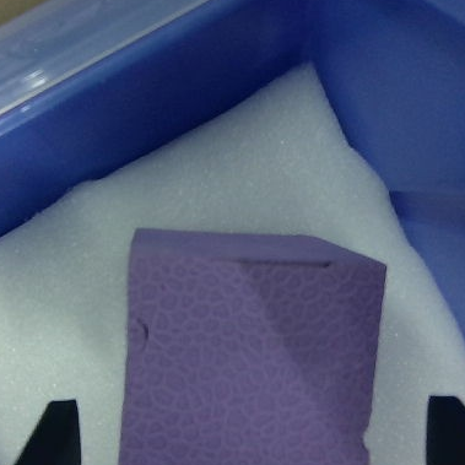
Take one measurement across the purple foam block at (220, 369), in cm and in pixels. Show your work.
Real size ≈ 5.6 cm
Opposite edges: (127, 364), (373, 378)
Size in the image = sqrt((373 - 127)^2 + (378 - 364)^2) = 246 px
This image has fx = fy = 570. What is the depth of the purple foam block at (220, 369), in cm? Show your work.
Depth = focal length * real size / size in the image = 570 * 5.6 / 246 = 13.0 cm
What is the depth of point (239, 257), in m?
0.13
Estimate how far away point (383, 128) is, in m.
0.17
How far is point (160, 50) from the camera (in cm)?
14.9
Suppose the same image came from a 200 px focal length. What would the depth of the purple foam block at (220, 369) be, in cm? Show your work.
Depth = focal length * real size / size in the image = 200 * 5.6 / 246 = 4.6 cm
